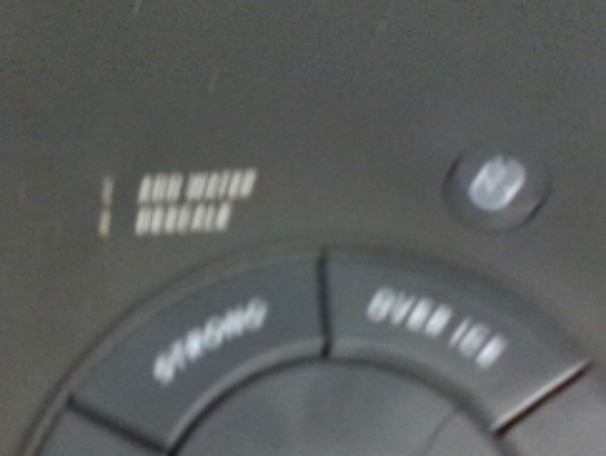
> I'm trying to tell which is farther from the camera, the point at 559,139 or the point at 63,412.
point at 559,139
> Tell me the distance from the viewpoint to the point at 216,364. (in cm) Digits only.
8.4
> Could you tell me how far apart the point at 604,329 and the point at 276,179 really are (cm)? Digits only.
4.4
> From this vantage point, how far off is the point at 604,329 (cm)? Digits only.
8.8
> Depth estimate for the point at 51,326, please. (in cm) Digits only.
8.8
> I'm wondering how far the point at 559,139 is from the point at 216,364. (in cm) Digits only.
5.5
